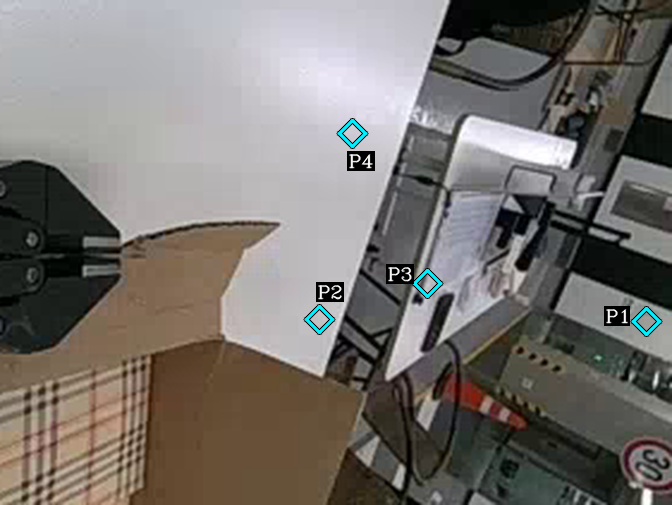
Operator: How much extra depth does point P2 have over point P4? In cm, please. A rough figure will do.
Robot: ~9 centimetres
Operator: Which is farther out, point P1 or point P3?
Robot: point P1
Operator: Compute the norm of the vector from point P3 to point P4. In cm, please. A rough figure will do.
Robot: ~69 centimetres
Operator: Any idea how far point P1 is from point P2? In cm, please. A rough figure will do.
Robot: ~978 centimetres
